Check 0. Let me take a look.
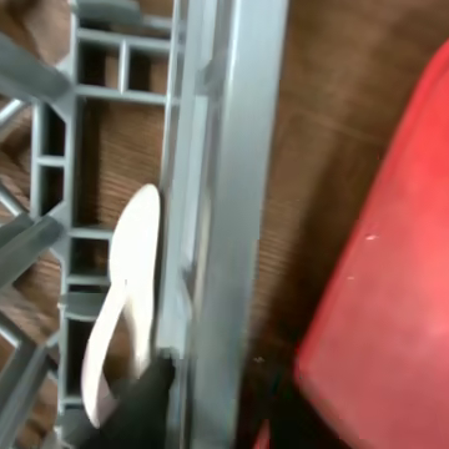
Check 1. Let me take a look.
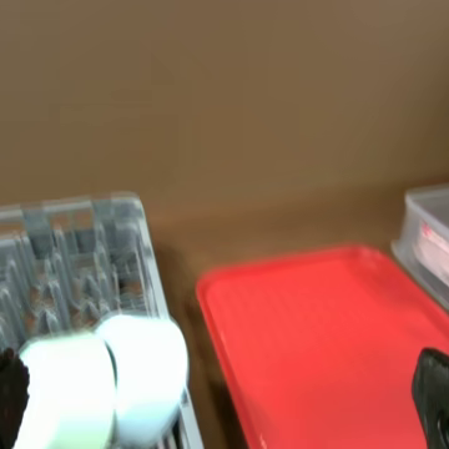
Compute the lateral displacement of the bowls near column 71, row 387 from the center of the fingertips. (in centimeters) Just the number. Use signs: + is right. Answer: -10.9
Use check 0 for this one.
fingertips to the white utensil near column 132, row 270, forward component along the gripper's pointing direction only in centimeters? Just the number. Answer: 3.5
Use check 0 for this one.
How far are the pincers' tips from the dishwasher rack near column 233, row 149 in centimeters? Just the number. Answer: 5.7
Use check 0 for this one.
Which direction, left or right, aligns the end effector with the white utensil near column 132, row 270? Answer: left
